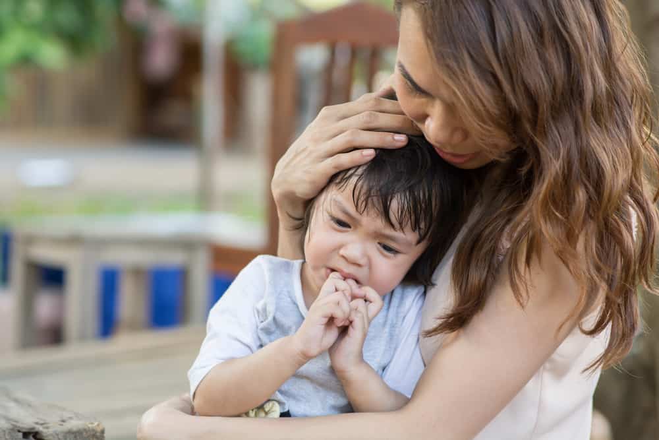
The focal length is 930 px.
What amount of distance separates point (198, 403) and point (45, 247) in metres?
2.43

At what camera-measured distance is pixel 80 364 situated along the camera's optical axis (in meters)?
3.10

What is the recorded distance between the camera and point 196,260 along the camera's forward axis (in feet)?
12.0

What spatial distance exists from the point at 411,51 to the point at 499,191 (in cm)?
26

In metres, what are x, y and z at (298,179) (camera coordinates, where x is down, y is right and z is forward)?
(-0.06, -0.05, 1.49)

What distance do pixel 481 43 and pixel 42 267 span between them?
3483mm

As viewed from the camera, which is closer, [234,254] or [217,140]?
[234,254]

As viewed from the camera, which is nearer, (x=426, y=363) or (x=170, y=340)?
(x=426, y=363)

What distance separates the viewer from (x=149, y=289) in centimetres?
393

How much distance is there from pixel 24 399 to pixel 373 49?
99.9 inches

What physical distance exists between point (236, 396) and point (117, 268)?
11.0 feet

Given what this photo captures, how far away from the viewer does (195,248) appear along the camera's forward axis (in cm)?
367

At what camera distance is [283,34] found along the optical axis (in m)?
3.75

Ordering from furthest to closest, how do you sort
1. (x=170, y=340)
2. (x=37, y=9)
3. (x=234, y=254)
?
(x=37, y=9) > (x=234, y=254) > (x=170, y=340)

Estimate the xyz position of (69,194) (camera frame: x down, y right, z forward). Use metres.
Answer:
(-0.28, -2.79, 9.95)

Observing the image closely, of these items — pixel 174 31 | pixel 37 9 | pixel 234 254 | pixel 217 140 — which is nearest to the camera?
pixel 234 254

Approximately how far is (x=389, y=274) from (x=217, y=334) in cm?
28

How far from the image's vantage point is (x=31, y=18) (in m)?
5.85

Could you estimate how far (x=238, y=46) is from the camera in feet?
43.8

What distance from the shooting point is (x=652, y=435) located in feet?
9.25

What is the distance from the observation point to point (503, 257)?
1304mm

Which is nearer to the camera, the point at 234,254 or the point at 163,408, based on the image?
the point at 163,408

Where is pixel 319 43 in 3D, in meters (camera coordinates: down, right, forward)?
(-0.70, -0.04, 3.68)
